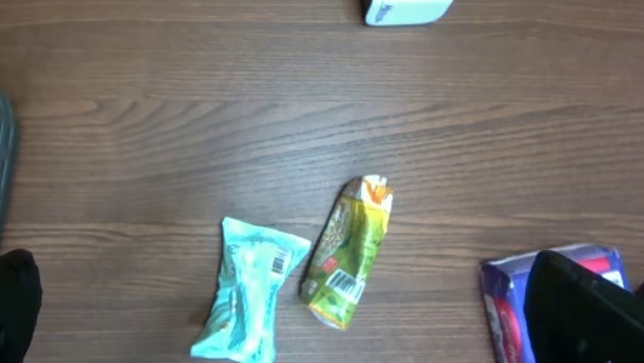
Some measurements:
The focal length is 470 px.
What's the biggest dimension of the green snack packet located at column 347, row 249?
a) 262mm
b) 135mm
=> b)
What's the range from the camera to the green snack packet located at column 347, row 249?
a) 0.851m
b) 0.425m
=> b)
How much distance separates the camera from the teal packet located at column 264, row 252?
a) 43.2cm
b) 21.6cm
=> a)
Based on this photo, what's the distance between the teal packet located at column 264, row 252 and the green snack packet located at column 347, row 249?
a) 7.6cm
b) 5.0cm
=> a)
